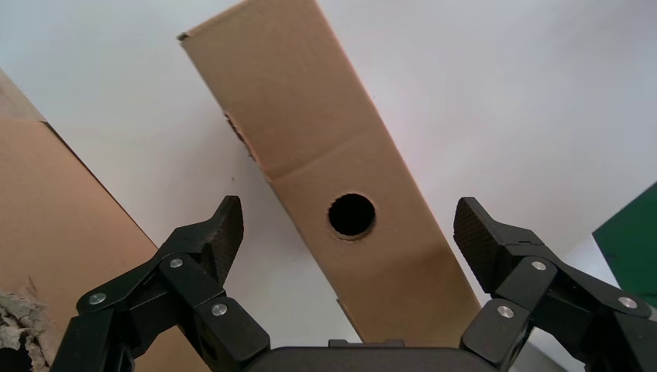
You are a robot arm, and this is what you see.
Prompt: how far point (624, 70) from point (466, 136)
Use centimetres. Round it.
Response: 18

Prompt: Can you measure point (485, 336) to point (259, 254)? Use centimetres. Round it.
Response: 26

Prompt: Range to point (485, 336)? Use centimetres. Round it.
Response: 8

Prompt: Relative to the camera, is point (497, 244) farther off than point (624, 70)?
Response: no

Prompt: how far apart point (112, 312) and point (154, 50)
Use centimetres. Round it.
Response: 25

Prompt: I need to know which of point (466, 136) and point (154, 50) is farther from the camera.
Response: point (466, 136)

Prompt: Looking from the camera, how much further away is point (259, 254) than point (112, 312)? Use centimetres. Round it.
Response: 23

